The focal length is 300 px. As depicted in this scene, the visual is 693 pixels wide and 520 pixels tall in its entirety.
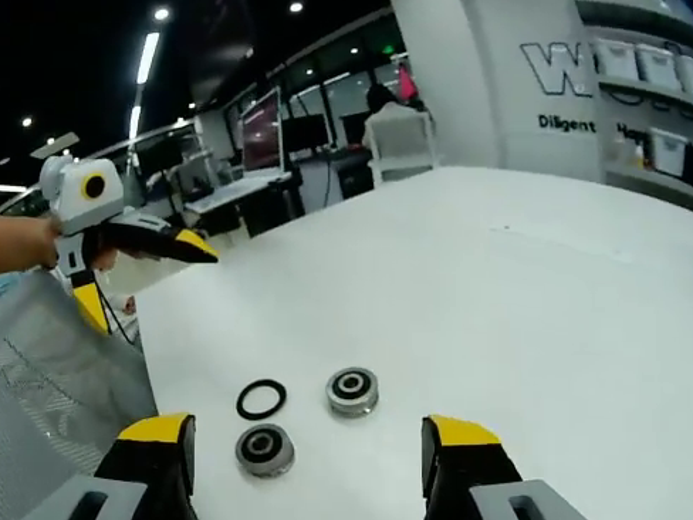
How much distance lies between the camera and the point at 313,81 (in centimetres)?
356.9

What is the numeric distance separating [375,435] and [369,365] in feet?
0.26

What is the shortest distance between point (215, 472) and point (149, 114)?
16.293 feet

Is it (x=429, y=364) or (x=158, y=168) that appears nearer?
(x=429, y=364)

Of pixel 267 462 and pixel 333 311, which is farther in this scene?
pixel 333 311

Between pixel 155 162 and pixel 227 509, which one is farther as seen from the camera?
pixel 155 162

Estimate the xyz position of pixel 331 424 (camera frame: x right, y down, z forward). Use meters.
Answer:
(-0.009, 0.129, 0.212)

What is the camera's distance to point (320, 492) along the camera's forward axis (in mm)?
158

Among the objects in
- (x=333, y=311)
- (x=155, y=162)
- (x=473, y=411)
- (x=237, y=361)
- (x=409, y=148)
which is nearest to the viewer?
(x=473, y=411)

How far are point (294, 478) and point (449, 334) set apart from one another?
0.20 meters

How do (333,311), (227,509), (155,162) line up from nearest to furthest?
1. (227,509)
2. (333,311)
3. (155,162)

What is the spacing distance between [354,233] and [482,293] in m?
0.31

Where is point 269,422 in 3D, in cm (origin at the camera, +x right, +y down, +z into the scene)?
(-6.1, 13.6, 21.8)

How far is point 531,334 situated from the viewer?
0.26 m

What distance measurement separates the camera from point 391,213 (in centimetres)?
67.3

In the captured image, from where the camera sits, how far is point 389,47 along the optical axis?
9.001 feet

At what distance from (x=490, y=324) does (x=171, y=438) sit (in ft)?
0.99

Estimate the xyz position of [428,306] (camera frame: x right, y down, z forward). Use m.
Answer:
(0.095, 0.053, 0.338)

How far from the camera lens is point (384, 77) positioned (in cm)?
302.3

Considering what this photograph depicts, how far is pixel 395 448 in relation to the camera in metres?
0.18

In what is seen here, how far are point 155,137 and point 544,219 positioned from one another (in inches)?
204.99

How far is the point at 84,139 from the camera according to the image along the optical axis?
288.3cm

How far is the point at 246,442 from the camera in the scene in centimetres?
18.1
